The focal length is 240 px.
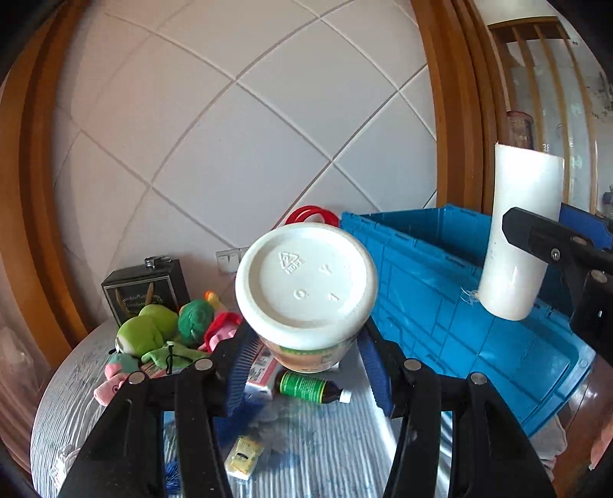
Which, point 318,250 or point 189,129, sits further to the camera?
point 189,129

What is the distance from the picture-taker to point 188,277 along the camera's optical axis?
72.5 centimetres

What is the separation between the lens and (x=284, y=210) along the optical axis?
0.736 m

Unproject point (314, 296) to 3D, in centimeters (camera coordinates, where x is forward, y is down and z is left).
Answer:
(7.8, 1.2, -0.3)

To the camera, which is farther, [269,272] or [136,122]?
[136,122]

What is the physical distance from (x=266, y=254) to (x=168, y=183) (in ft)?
2.288

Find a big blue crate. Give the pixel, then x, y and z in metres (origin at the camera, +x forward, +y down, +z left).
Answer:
[459,306], at (0.241, 0.058, -0.190)

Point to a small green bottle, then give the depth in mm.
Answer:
(310, 387), 389 mm

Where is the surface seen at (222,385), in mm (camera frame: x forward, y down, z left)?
(67, 42, 28)

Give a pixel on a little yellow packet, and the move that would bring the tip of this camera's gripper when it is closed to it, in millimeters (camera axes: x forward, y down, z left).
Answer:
(243,457), offset (136, 282, 100)

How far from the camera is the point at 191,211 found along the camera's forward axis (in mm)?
658

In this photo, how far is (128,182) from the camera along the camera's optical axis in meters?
0.562

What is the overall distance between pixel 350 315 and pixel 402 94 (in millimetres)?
953

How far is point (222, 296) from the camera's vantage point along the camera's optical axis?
78.0 centimetres

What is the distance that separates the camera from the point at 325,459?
282 mm

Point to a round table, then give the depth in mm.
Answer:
(326, 451), 296 mm

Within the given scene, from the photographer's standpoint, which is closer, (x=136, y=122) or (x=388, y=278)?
(x=388, y=278)

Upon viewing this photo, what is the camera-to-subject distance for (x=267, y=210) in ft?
2.369

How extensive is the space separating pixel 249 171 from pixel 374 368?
68.8 cm

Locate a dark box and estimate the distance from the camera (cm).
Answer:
(145,287), 58.0 cm

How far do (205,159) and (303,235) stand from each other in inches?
26.44

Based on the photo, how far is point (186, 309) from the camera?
52.0 centimetres
